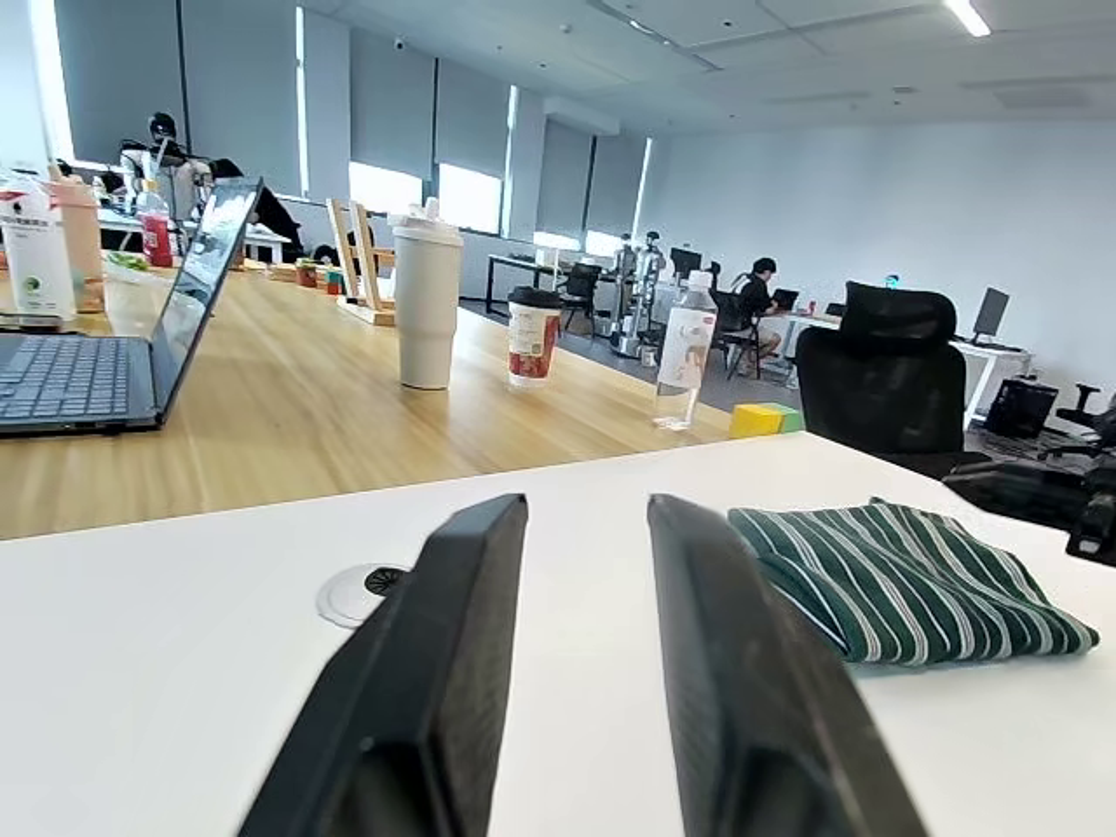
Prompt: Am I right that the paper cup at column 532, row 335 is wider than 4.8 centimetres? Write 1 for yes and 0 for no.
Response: 1

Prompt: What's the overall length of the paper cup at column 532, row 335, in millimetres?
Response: 132

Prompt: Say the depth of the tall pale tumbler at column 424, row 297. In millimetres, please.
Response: 625

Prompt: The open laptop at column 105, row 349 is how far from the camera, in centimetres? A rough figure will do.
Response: 57

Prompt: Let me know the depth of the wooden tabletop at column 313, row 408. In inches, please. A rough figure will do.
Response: 21

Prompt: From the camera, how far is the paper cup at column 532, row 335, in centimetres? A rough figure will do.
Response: 75

